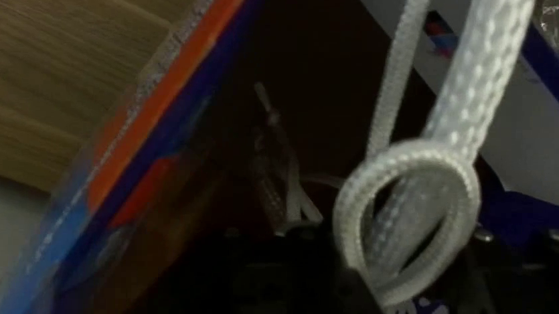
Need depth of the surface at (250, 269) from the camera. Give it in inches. Around 4.7 inches.
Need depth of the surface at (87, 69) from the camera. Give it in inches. Around 13.6 inches.
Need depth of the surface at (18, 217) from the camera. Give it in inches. Around 14.9 inches.
